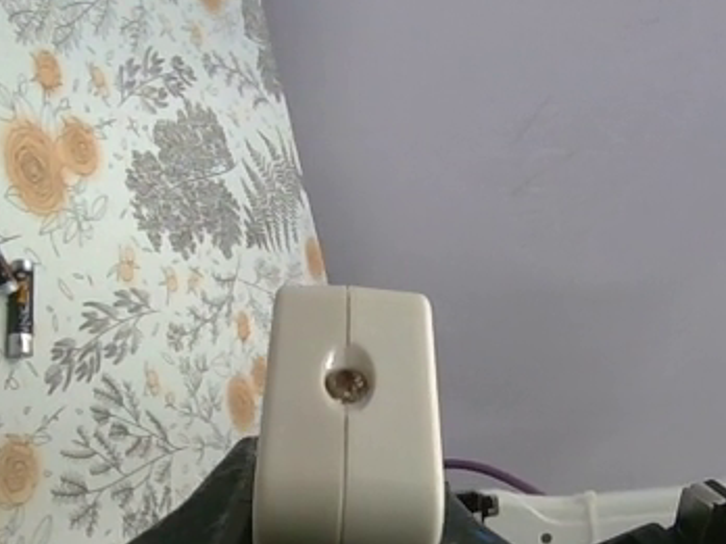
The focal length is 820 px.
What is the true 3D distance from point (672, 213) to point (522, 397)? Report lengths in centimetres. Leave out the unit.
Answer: 21.6
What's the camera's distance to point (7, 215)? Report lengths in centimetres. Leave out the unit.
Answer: 35.9
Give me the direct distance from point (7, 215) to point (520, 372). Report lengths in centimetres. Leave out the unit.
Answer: 53.9
